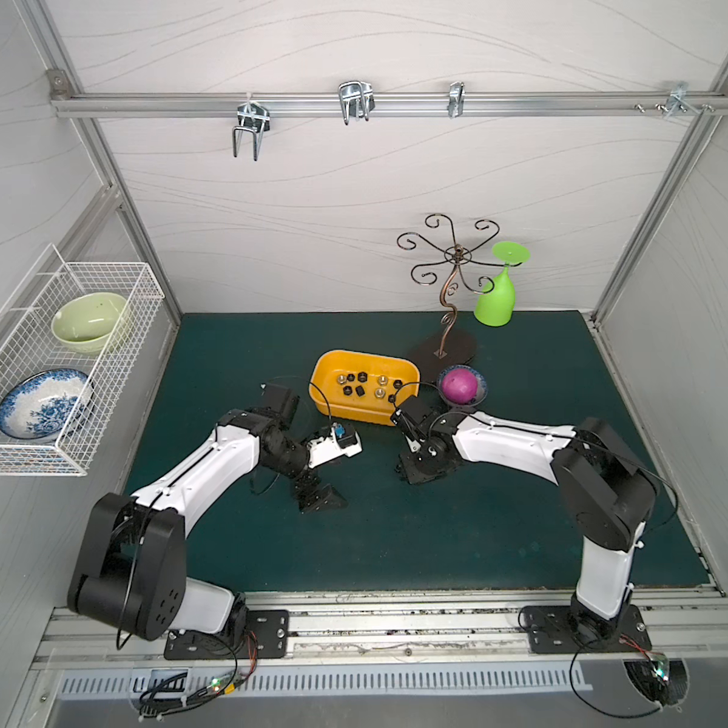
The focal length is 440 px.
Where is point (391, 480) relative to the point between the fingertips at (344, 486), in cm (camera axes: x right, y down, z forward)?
9.1, 2.1, 11.6
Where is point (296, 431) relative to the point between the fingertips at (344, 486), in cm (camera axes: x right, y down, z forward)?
-7.7, -11.4, -7.3
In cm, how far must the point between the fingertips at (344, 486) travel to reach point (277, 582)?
21.1
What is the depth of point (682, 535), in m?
0.877
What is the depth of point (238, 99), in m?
0.788
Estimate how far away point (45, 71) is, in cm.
76.5
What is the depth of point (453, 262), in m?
0.914
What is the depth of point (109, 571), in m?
0.444
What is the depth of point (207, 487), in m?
0.511
